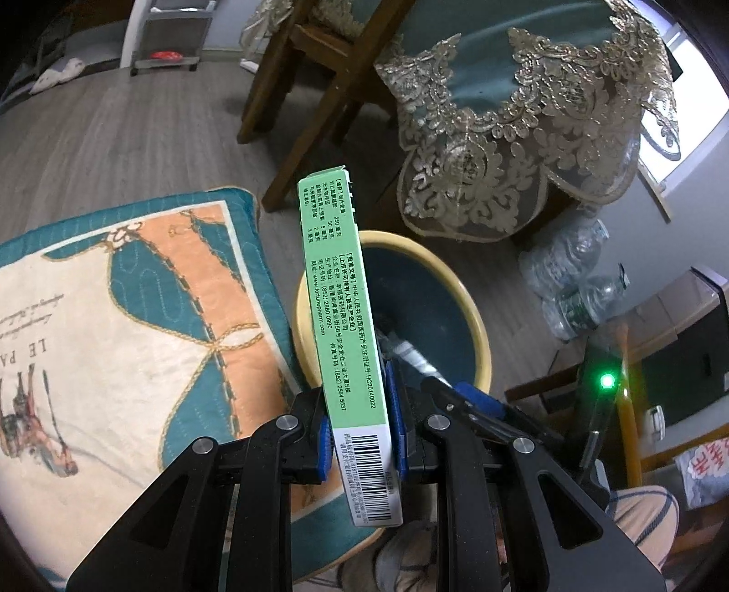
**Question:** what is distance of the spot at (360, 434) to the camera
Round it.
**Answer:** 3 inches or so.

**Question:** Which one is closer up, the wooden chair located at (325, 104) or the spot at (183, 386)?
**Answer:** Looks like the spot at (183, 386).

